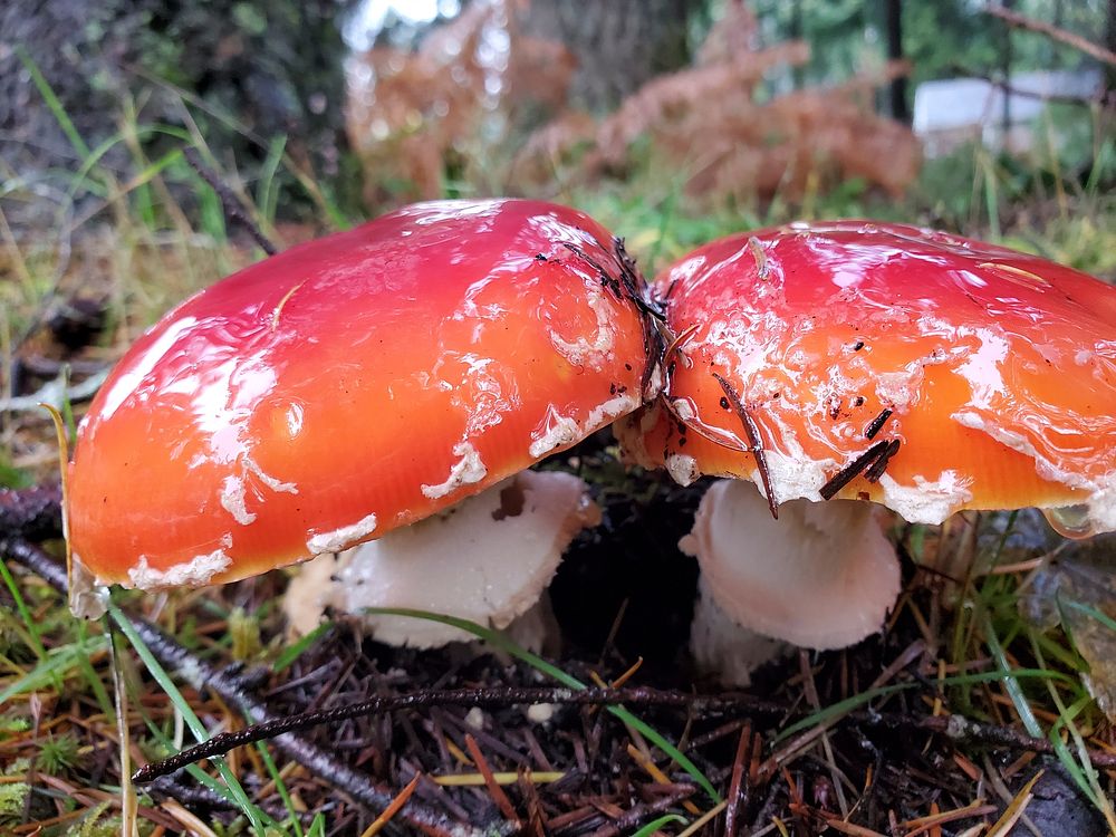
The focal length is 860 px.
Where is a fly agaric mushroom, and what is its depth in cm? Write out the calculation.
Location: (354, 392)
Opposite edges: (68, 508), (635, 276)
Apparent size = sqrt((635 - 68)**2 + (508 - 276)**2) = 613 px
Actual size ~ 11.7 cm
Depth = focal length * actual size / apparent size = 860 * 11.7 / 613 = 16.4 cm
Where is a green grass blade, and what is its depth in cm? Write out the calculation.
Location: (1010, 680)
Opposite edges: (983, 614), (1037, 737)
Apparent size = sqrt((1037 - 983)**2 + (737 - 614)**2) = 134 px
Actual size ~ 3.2 cm
Depth = focal length * actual size / apparent size = 860 * 3.2 / 134 = 20.5 cm
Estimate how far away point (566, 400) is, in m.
0.165
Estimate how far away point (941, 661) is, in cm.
22.6
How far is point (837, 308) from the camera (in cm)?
16.7
